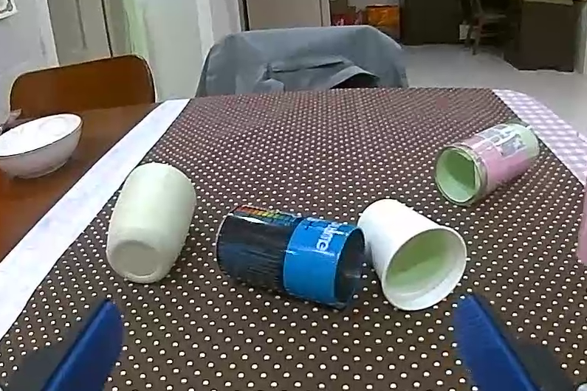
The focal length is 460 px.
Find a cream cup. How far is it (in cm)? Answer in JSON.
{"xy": [150, 231], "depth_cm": 37.2}
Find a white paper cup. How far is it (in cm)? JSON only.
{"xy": [413, 264], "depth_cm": 34.6}
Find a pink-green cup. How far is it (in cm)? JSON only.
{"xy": [486, 162], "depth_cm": 43.9}
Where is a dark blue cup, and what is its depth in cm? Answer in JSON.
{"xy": [291, 257], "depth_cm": 33.2}
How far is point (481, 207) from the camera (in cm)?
46.0
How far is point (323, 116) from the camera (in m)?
0.732
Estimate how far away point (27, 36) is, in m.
1.347
